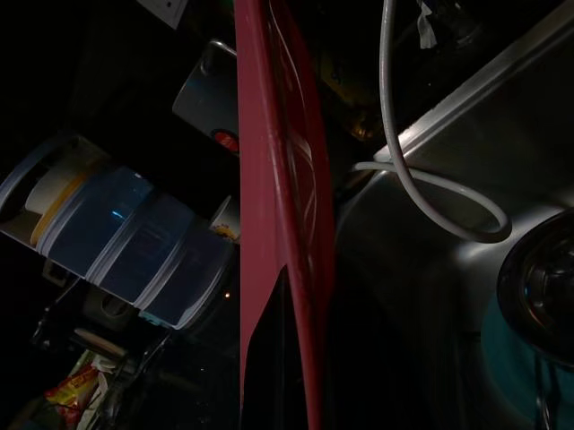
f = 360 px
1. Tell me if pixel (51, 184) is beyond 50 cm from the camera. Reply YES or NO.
YES
